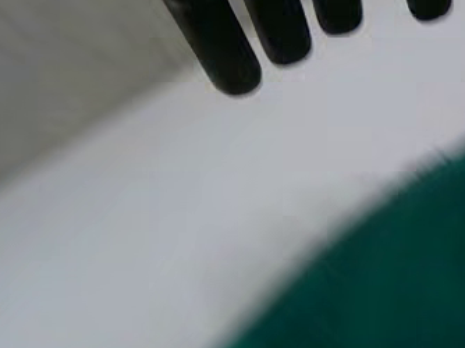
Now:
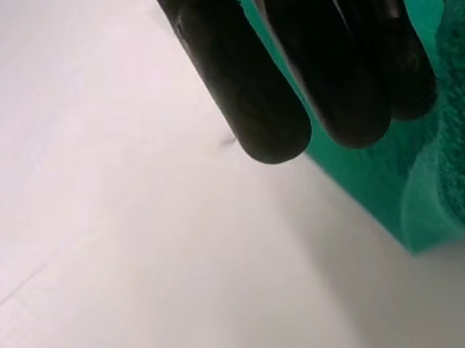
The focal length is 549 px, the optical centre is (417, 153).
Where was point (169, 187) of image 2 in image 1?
out of view
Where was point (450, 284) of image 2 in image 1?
out of view
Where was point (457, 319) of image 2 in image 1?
out of view
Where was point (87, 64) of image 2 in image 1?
out of view
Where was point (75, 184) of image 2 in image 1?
out of view
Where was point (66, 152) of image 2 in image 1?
out of view
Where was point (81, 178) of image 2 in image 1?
out of view
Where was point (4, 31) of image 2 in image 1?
out of view
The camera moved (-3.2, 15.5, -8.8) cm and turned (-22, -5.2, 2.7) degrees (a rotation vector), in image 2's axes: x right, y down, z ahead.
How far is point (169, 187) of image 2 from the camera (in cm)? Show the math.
In image 1: out of view, so can't triangulate
Depth by eye ≈ 28.4 cm
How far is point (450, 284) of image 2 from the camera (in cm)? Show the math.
In image 1: out of view, so can't triangulate
Depth by eye ≈ 20.9 cm
